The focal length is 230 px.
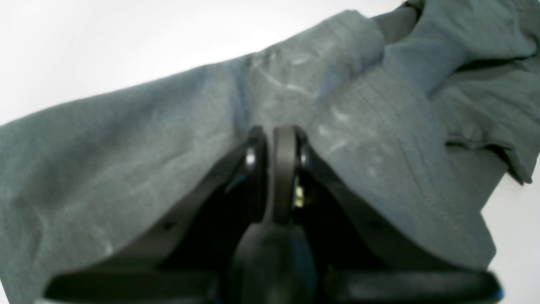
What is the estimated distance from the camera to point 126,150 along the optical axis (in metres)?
0.13

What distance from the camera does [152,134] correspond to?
0.13m

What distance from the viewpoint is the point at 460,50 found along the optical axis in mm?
162

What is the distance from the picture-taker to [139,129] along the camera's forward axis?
128 millimetres

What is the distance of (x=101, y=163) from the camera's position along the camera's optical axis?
0.399 ft

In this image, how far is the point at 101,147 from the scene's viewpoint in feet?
0.40

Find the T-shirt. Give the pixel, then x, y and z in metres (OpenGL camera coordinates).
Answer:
(126,139), at (-0.082, 0.008, -0.126)

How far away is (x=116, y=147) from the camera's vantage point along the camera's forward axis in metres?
0.12
